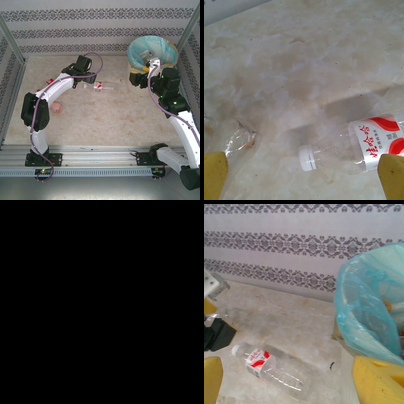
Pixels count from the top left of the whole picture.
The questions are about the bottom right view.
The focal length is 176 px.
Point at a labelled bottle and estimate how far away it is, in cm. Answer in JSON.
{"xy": [272, 366], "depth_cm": 42.3}
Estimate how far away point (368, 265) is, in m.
0.27
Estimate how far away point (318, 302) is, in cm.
64.6
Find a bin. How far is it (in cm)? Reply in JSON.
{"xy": [354, 299], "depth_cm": 19.9}
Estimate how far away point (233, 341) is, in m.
0.56
